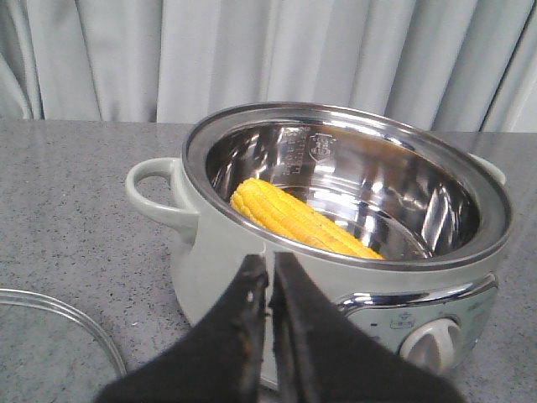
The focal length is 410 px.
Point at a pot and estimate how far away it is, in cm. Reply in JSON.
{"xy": [418, 201], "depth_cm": 37.6}
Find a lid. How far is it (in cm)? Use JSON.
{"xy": [59, 357], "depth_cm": 29.6}
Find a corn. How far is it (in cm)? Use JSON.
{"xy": [262, 201], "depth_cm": 33.8}
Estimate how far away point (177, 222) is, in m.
0.253
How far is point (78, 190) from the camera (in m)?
0.473
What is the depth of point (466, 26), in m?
0.699
